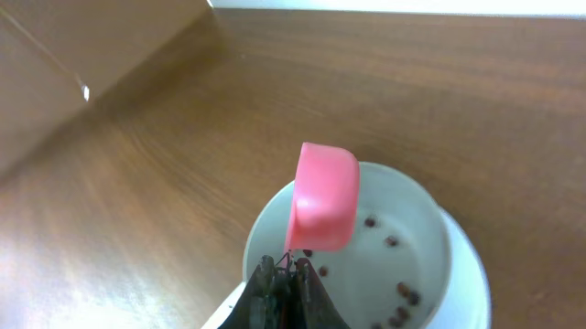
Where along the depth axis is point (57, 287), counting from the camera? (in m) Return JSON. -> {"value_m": 0.372}
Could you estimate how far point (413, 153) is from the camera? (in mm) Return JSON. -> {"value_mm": 295}
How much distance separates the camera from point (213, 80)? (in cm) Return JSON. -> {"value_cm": 56.6}
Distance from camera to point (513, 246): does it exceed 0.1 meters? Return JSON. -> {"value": true}
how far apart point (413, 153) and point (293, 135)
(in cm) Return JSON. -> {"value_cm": 14.8}
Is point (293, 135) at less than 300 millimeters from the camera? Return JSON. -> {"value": false}
